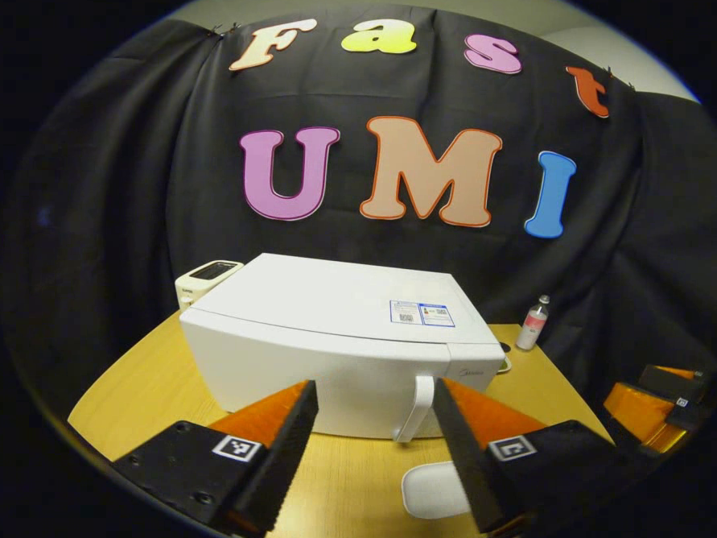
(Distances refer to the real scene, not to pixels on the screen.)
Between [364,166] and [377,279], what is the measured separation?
0.37 metres

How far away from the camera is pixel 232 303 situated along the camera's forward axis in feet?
0.98

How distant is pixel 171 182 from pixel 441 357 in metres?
0.98

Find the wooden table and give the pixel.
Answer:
[135,386]

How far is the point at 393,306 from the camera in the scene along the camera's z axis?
337 millimetres

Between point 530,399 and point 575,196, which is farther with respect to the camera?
point 575,196

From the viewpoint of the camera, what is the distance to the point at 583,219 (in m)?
0.52

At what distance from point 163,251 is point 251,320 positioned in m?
0.77

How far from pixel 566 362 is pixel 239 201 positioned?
1386mm

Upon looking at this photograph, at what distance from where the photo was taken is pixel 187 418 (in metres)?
0.31

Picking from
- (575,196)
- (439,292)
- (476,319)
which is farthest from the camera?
(575,196)

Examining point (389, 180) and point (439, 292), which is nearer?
point (439, 292)

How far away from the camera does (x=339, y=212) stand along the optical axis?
26.52 inches

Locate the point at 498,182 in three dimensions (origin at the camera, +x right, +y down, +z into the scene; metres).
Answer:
(0.371, -0.267, 0.580)

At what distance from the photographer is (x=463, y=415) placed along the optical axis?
9.5 cm

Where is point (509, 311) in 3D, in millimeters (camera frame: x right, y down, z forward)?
(474, 151, 700)

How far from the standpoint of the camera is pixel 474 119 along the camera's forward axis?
53.8 cm

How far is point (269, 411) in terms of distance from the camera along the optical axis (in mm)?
102
